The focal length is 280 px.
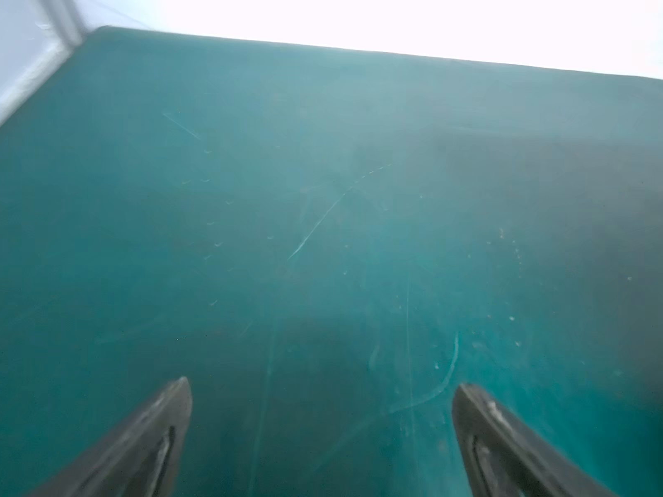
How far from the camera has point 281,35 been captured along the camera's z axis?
1.176 feet

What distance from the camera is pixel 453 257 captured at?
0.20 meters

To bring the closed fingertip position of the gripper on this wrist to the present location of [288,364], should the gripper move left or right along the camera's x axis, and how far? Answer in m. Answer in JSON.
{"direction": "left", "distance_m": 0.019}

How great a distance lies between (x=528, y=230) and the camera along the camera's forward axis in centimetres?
22.0

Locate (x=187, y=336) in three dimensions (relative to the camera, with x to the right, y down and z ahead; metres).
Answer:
(-0.075, 0.043, 0.143)

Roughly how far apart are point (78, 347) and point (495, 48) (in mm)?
541

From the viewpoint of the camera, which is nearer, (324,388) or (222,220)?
(324,388)

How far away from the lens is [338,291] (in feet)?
0.55

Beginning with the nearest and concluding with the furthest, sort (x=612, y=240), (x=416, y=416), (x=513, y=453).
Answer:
(x=513, y=453) → (x=416, y=416) → (x=612, y=240)

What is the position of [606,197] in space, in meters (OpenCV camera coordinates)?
(0.243, -0.042, 0.253)

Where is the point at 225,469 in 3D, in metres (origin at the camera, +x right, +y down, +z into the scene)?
(-0.045, 0.086, 0.117)

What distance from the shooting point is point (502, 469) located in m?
0.08

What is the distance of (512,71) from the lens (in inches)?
14.87

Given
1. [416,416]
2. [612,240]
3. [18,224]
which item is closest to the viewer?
[416,416]

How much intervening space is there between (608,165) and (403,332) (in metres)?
0.29

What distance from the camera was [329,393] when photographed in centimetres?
13.7

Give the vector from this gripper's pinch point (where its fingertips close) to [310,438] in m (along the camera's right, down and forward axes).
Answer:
(-0.007, 0.032, 0.030)

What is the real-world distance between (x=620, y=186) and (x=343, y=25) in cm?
34.6

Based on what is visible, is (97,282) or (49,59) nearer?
(97,282)

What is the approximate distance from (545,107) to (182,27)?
451 millimetres

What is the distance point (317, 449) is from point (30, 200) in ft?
0.76

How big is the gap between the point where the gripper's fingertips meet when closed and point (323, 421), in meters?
0.04

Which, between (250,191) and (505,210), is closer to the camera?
(250,191)

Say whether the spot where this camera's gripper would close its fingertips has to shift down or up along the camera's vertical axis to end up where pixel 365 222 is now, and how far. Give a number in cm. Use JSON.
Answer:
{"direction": "up", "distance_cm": 6.6}

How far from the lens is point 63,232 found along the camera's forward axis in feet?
0.55

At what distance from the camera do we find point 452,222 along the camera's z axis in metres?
0.21

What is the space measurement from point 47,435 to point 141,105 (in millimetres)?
241
